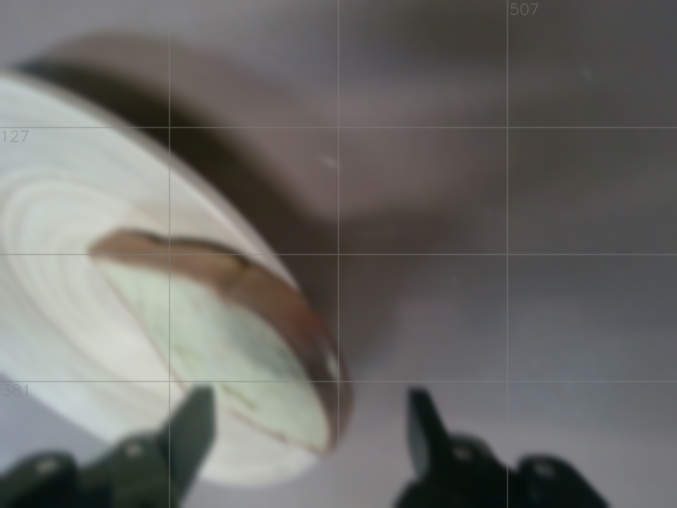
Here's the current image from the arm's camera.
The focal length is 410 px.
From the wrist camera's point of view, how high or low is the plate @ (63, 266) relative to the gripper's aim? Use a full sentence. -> The gripper's vertical error to the plate @ (63, 266), expressed in its own frame, is 41 mm up.
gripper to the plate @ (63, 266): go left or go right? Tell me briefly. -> Measured against the claw, the plate @ (63, 266) lies left.
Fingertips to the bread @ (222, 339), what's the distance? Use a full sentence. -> The straight-line distance between the gripper tips and the bread @ (222, 339) is 54 mm.
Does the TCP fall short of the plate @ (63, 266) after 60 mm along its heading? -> Yes.
